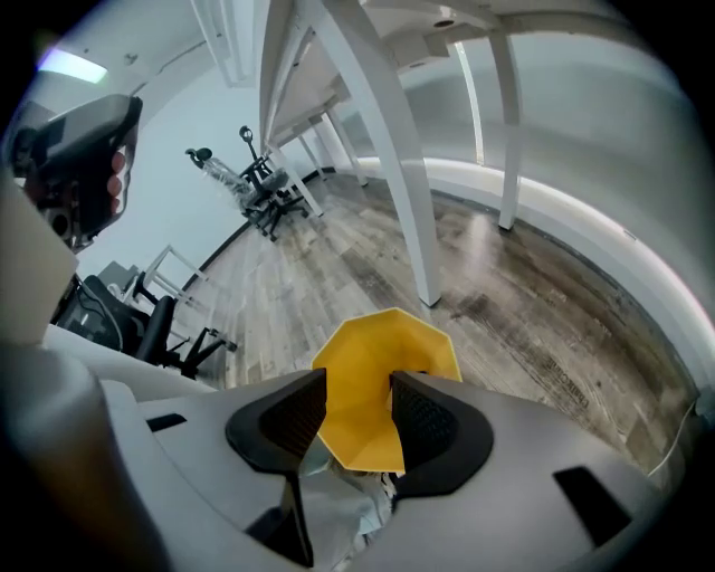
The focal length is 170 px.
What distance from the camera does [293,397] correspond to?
6.3cm

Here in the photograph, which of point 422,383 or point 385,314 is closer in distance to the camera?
point 422,383

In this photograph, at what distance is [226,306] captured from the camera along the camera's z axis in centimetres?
121.2

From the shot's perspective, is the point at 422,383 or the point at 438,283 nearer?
the point at 422,383

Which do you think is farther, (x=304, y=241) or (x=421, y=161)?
(x=304, y=241)

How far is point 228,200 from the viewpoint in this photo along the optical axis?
1206 millimetres

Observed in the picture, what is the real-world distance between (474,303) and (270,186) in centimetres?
166.4

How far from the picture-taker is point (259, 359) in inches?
28.07

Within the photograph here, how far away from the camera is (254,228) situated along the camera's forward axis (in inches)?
91.37

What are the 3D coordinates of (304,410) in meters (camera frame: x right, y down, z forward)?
(-0.026, 0.059, 0.071)

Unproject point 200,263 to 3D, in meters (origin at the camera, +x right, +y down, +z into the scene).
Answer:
(-2.878, -0.507, 2.417)

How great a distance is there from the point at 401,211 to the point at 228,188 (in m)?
1.625

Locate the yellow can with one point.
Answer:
[373,419]

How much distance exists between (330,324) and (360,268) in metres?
0.288

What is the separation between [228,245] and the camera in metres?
2.557

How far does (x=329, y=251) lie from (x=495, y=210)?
90.3 centimetres

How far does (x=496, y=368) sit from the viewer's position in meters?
0.345

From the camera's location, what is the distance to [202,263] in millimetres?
2442
